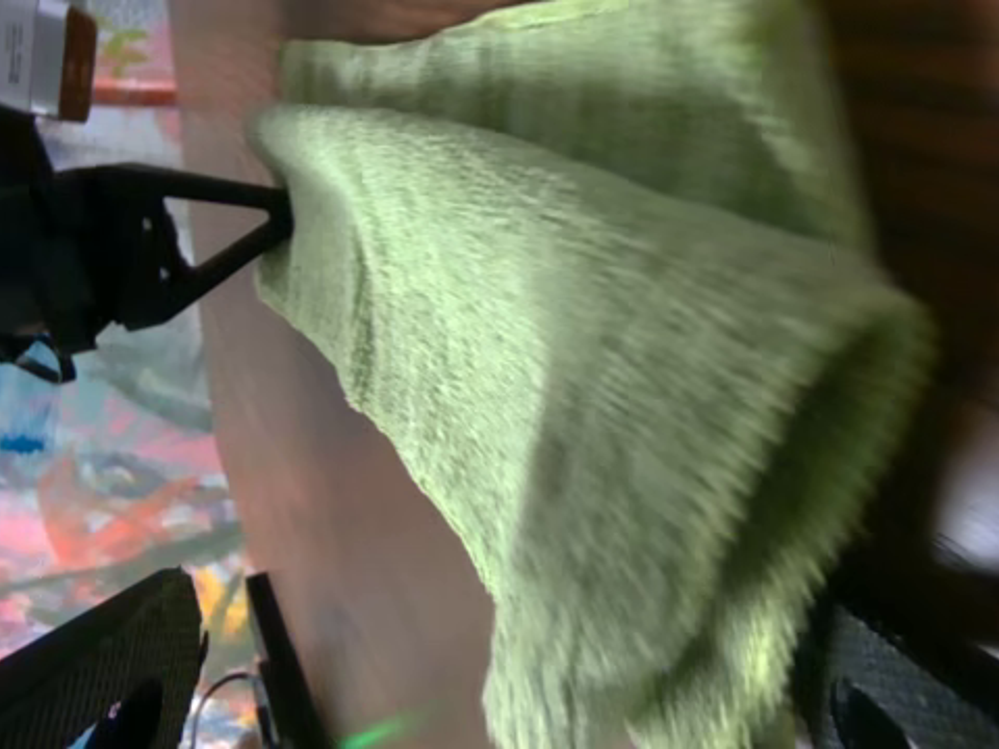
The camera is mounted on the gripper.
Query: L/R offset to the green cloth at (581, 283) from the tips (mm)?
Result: right 12
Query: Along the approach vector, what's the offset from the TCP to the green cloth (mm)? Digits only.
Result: 12
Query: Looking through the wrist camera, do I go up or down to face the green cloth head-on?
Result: up
